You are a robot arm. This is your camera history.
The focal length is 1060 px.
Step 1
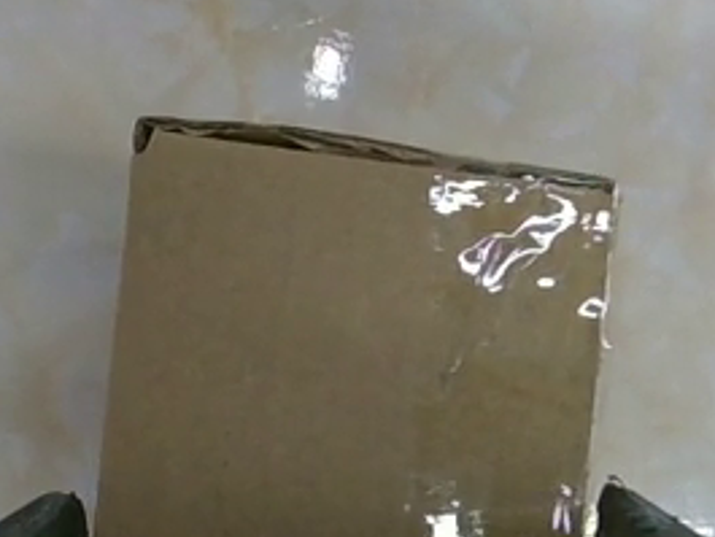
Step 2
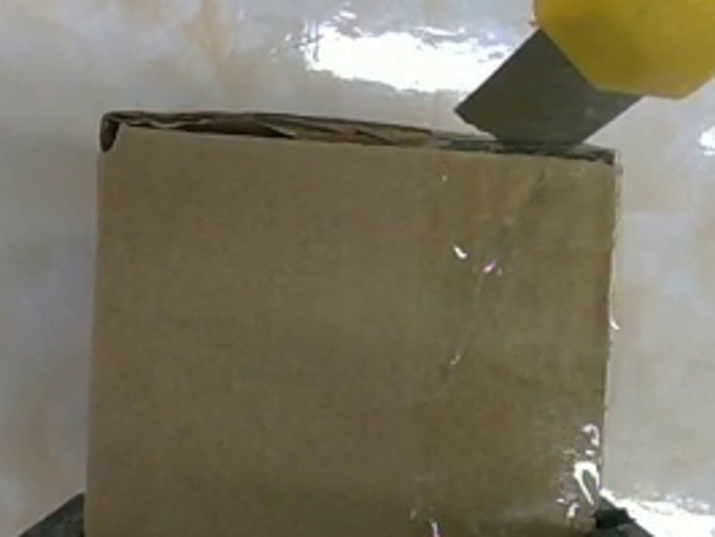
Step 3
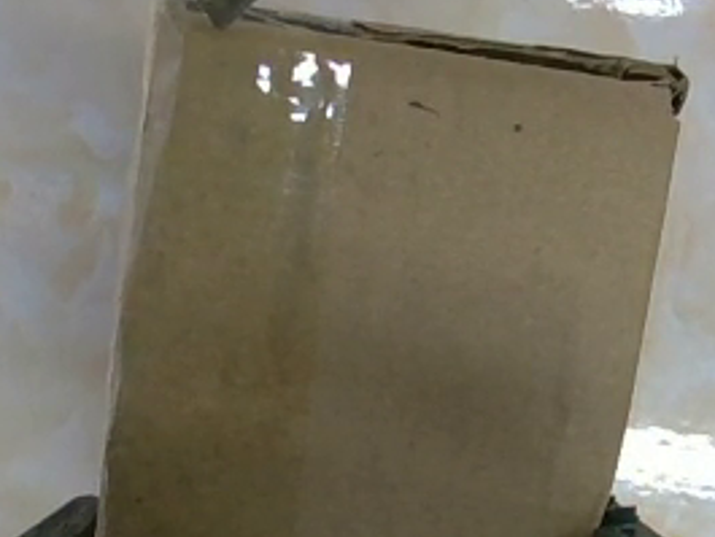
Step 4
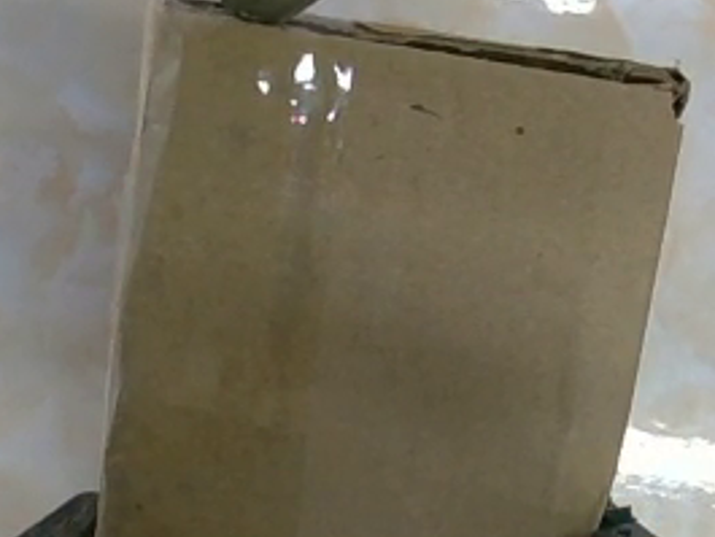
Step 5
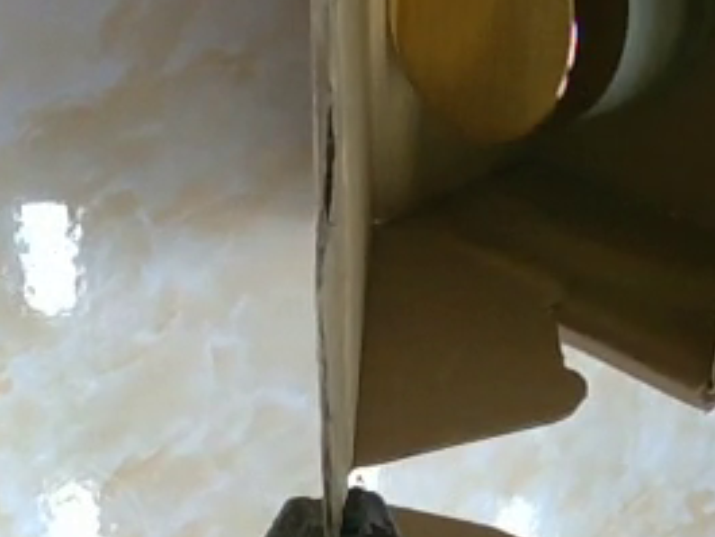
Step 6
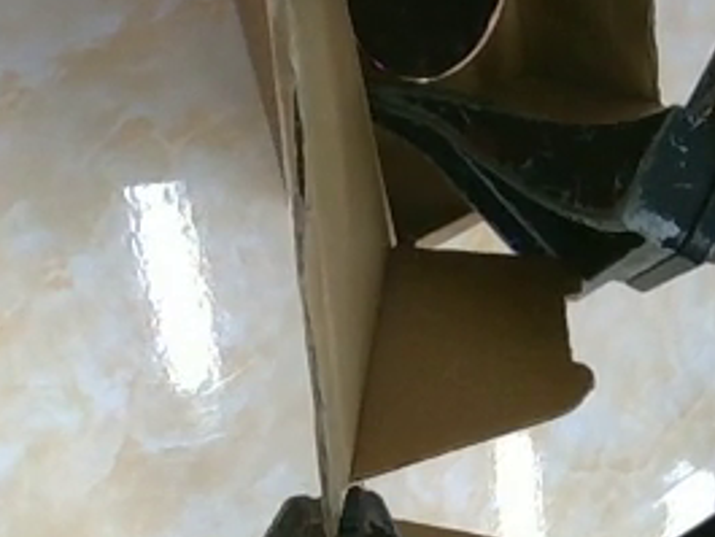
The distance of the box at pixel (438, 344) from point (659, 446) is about 27.8 cm.
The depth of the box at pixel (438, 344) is 22.3 cm.
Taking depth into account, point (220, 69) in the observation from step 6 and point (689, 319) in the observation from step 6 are 25.0 cm apart.
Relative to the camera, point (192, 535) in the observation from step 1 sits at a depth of 12.5 cm.
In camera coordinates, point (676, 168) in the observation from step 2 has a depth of 23.4 cm.
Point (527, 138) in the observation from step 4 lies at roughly 11.9 cm from the camera.
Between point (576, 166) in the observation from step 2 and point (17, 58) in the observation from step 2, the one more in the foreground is point (576, 166) in the observation from step 2.
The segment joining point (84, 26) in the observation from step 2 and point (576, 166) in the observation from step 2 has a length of 13.5 cm.
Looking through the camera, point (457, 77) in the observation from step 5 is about 24.1 cm away.
